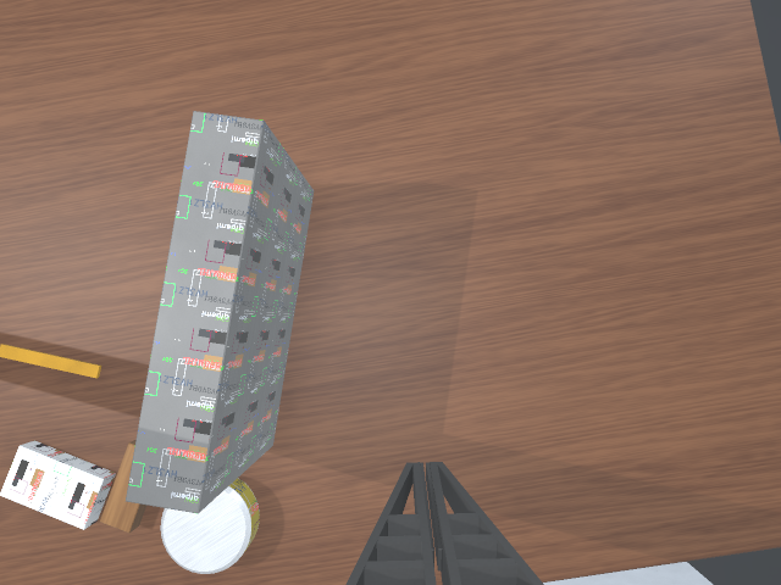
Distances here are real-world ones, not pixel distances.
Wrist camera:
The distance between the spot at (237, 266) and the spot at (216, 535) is 284 mm.
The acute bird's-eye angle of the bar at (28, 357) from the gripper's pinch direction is 13 deg.
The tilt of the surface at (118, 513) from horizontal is 0 deg.
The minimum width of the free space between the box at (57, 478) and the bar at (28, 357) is 74 mm.
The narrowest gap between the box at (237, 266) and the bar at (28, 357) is 137 mm.
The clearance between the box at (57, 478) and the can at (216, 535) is 68 mm.
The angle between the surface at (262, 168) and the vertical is 0 deg.
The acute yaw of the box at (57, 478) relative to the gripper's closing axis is 21 deg.
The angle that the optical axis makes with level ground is 86 deg.
